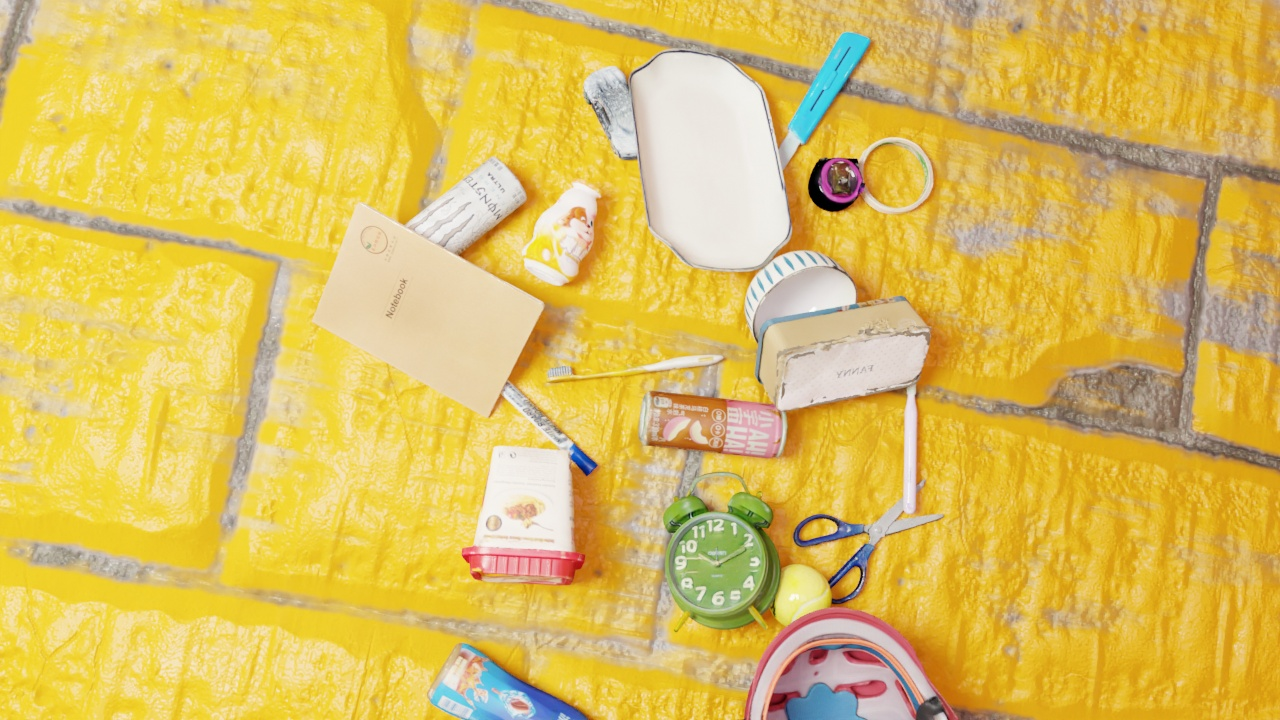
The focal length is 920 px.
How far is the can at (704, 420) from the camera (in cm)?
95.3
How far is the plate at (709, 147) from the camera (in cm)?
96.4
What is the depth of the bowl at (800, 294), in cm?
96.1
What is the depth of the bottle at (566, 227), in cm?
95.7
